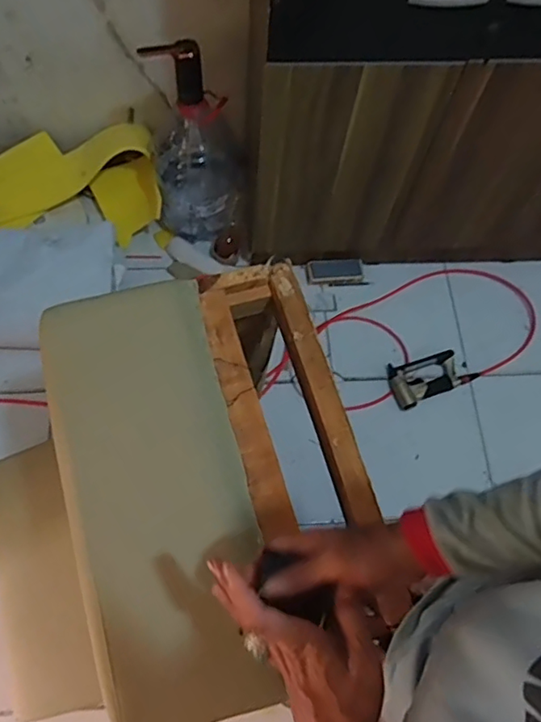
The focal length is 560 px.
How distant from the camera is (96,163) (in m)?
1.699

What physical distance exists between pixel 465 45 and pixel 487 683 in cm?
110.8

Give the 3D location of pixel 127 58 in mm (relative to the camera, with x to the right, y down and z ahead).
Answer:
(-387, -808, 1530)

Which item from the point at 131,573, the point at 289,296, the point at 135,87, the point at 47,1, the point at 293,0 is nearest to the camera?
the point at 131,573

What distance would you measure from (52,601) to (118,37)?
138.9cm

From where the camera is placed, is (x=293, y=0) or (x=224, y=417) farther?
(x=293, y=0)

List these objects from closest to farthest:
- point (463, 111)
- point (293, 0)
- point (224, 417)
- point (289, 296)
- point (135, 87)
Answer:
point (224, 417)
point (289, 296)
point (293, 0)
point (463, 111)
point (135, 87)

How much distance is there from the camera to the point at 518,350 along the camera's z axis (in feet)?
5.446

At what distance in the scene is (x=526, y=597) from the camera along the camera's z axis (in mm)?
359

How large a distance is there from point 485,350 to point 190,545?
1.246 meters

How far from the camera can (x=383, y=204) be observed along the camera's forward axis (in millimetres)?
1489

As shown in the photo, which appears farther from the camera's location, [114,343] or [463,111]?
[463,111]

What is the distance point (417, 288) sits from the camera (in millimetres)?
1683

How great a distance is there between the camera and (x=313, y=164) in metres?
1.328

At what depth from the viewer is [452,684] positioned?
1.234ft

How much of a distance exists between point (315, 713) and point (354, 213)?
126.7 centimetres

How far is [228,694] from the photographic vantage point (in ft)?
1.969

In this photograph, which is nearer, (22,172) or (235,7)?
(235,7)

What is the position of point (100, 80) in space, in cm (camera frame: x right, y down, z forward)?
(-47.8, -78.2, 158.8)

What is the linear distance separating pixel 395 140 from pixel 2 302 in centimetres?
109.2

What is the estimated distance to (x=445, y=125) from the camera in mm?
1288

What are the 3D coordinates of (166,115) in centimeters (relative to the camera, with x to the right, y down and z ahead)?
(-30.7, -71.7, 166.7)

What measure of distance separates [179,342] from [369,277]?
40.92 inches
